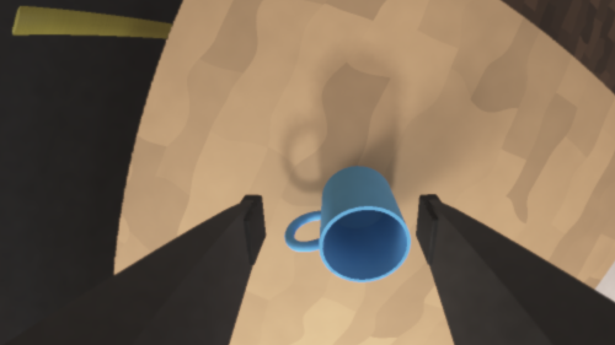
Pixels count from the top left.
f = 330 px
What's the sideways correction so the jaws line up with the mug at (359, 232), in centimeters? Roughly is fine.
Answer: Right 2 centimeters.
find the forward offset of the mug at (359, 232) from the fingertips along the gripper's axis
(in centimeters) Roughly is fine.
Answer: 21 centimeters.
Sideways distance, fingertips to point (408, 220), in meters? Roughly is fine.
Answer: Right 0.08 meters.
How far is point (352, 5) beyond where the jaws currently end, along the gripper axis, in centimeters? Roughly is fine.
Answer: 22 centimeters.
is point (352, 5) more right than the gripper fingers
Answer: Yes.
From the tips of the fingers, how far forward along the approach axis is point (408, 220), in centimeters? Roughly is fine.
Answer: 22 centimeters.
